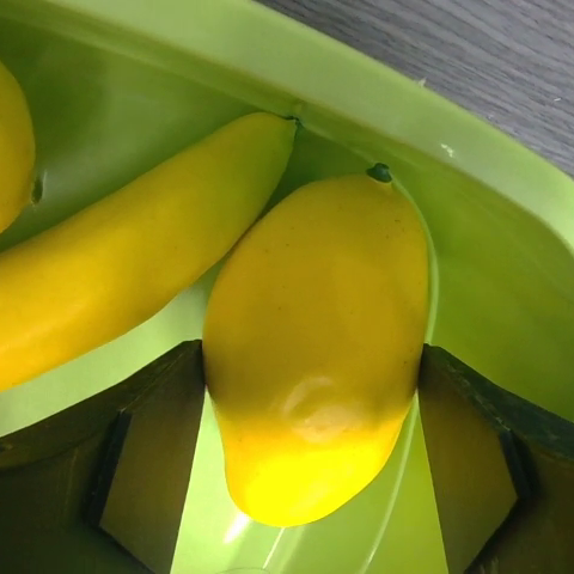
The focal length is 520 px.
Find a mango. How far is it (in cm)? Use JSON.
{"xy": [315, 299], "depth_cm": 11.5}
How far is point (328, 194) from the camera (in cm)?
12.1
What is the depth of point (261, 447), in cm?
12.2
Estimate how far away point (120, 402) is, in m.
0.095
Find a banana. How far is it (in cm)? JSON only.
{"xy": [49, 287], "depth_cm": 12.2}
